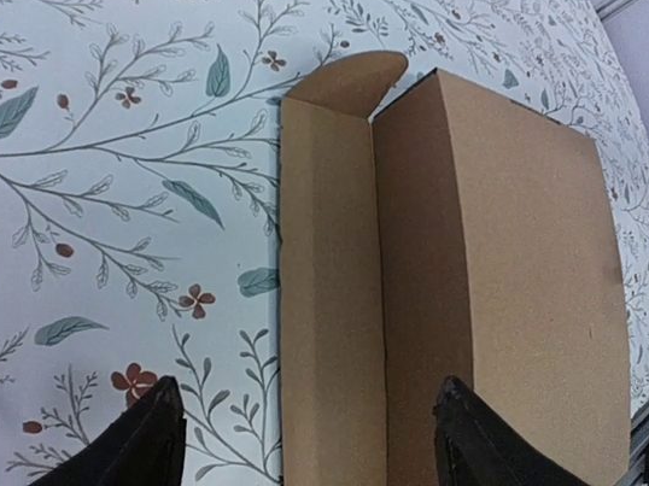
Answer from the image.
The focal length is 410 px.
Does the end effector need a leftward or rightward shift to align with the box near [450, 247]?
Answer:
right
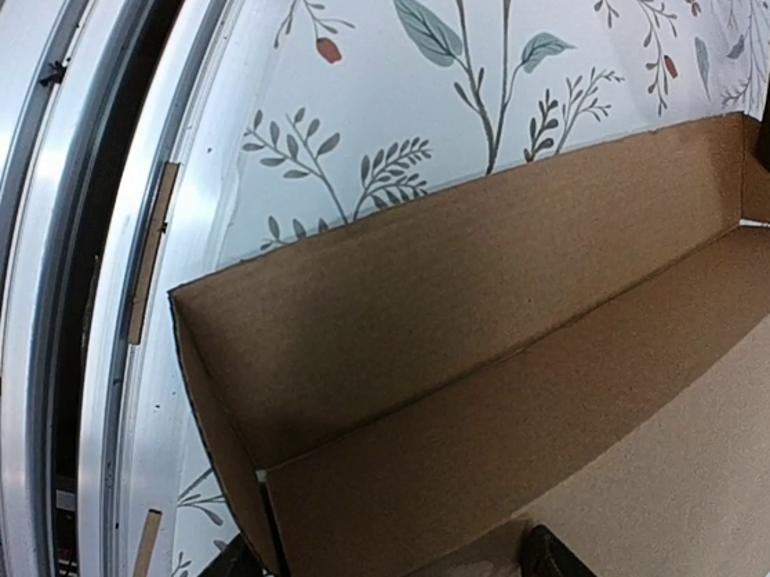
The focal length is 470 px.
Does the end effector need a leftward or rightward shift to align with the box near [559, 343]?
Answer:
right
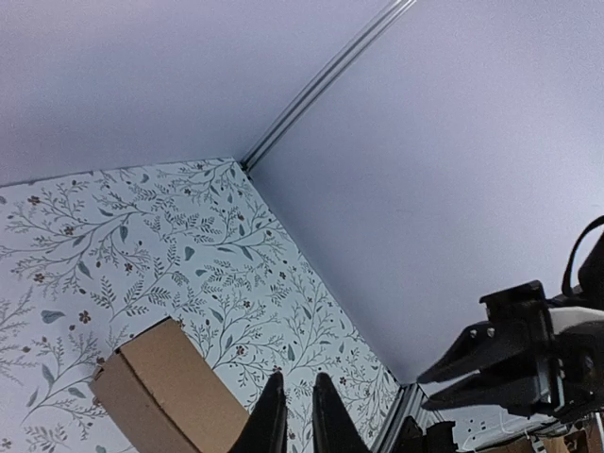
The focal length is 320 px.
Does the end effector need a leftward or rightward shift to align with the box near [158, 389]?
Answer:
left
